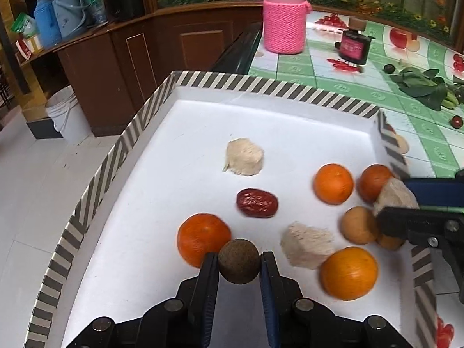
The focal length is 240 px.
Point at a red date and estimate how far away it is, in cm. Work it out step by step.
Position in the image: (252, 202)
Edges: (236, 200), (278, 205)
Size in pixels = sqrt((278 - 236)^2 + (205 - 200)^2) = 42 px
Real size: about 2.8 cm
Distance = focal length * real size / size in pixels = 240 * 2.8 / 42 = 16.0 cm
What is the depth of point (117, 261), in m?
0.142
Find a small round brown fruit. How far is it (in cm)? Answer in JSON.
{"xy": [358, 225], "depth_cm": 14.4}
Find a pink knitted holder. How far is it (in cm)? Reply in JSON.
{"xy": [283, 19], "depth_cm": 31.5}
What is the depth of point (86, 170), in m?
1.258
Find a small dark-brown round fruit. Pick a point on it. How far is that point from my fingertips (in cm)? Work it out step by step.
Where the fingertips would meet: at (237, 259), depth: about 13.1 cm
Small dark-brown round fruit: at (239, 258), depth: about 11.1 cm
Forward = object depth - fingertip depth = 11.1 - 13.1 = -2.0 cm
Right of the fingertips: about 0.1 cm
Down from the fingertips: about -0.6 cm
Total distance = sqrt(forward^2 + right^2 + down^2) = sqrt((-2.0)^2 + 0.1^2 + (-0.6)^2) = 2.1 cm
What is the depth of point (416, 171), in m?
0.203
